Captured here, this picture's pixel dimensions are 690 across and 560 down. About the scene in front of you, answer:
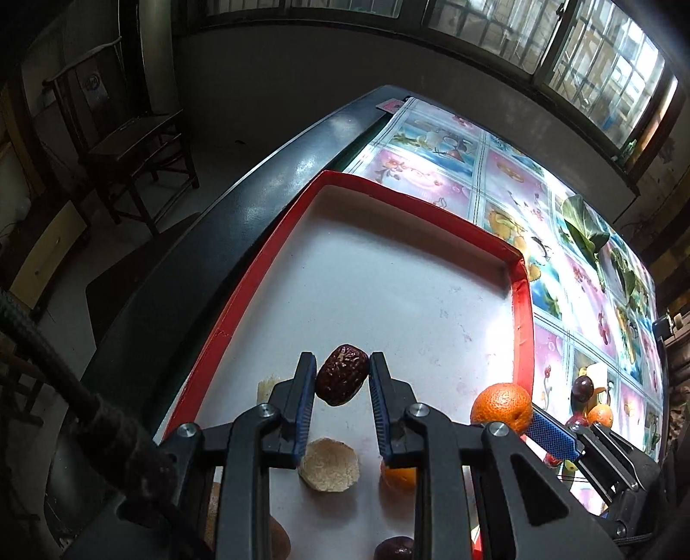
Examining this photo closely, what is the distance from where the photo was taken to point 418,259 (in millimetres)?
213

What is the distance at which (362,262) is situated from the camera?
0.20m

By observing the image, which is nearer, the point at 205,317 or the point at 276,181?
the point at 205,317

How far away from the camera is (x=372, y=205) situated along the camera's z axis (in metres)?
0.22

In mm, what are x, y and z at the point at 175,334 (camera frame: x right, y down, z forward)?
(-111, 29, 151)

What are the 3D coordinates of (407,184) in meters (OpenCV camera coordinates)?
(0.071, -0.117, 0.269)

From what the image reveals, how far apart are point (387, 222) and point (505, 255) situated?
11.6cm

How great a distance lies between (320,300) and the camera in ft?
0.60

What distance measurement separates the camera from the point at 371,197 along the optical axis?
220 millimetres

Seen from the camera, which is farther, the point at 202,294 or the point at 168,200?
the point at 168,200

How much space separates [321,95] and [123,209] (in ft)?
3.97

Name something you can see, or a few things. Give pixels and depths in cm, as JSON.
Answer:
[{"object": "red-rimmed tray", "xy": [524, 310], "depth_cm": 18.1}, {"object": "dark wrinkled red date", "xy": [342, 374], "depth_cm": 11.1}]

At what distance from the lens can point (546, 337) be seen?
201 mm

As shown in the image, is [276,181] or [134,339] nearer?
[134,339]

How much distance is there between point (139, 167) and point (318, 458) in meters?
1.23

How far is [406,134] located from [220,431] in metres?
0.40

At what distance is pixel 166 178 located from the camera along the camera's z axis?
123.2 centimetres

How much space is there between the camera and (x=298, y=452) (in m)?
0.07
